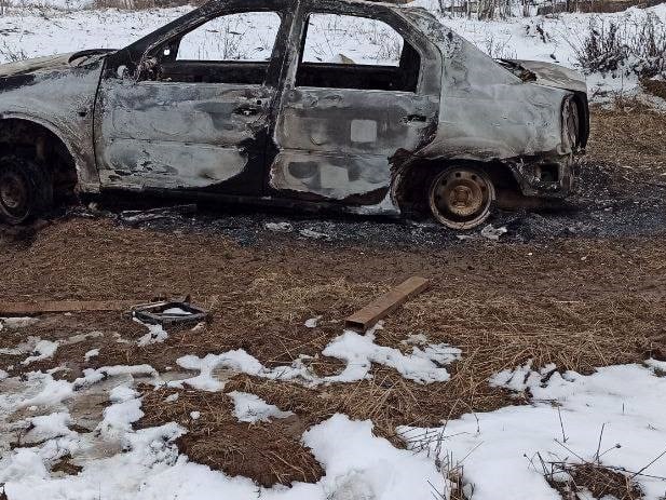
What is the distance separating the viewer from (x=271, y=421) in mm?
3449

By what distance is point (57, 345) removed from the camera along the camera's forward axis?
4.06 m

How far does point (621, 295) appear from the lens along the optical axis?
4.79 meters

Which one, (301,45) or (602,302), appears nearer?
(602,302)

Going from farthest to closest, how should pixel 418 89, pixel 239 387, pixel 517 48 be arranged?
pixel 517 48 → pixel 418 89 → pixel 239 387

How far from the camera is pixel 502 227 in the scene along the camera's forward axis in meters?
5.90

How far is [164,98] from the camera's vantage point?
545 centimetres

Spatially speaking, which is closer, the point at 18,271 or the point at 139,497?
the point at 139,497

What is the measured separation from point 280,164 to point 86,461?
9.08 feet

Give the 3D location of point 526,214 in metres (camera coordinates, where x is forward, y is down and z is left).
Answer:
(6.17, -0.28, -1.42)

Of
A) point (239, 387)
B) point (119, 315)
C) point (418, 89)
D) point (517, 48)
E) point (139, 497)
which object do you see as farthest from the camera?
point (517, 48)

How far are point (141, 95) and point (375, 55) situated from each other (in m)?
7.42

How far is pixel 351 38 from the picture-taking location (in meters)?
13.3

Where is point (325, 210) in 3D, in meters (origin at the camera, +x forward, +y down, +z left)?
(5.62, -0.28, 0.06)

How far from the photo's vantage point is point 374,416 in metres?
3.47

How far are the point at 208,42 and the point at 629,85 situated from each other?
20.9ft

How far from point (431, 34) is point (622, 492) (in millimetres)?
3387

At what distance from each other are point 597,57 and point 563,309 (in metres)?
8.17

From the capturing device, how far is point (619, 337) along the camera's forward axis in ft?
14.0

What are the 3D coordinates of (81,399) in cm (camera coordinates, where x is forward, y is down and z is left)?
(360, 65, 110)

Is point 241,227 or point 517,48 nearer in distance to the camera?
point 241,227

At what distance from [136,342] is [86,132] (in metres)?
2.07

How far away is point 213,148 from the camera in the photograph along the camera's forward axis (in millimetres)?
5483
